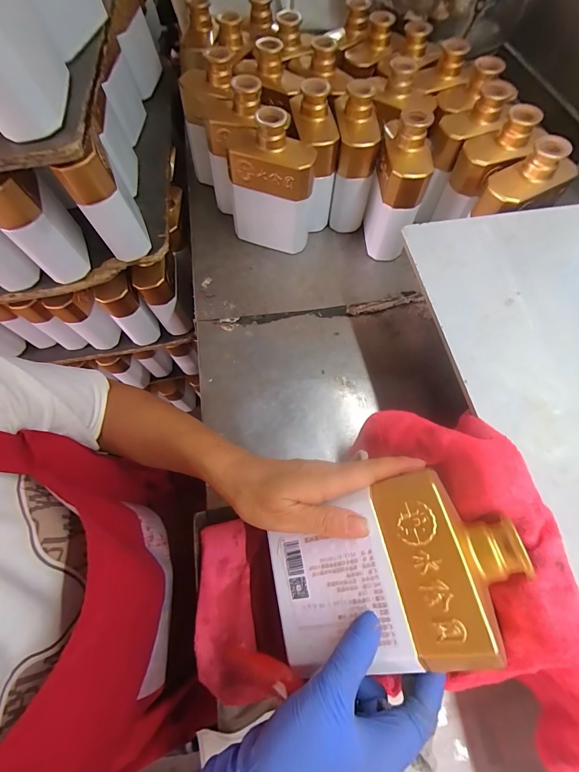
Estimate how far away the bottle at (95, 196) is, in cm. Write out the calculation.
Edges: (78, 161), (136, 260)
Actual size ≈ 15.3 cm
Apparent size = √((136 - 78)² + (260 - 161)²) = 115 px
Focal length ≈ 330 px
Depth = focal length × actual size / apparent size = 330 × 15.3 / 115 = 43.9 cm
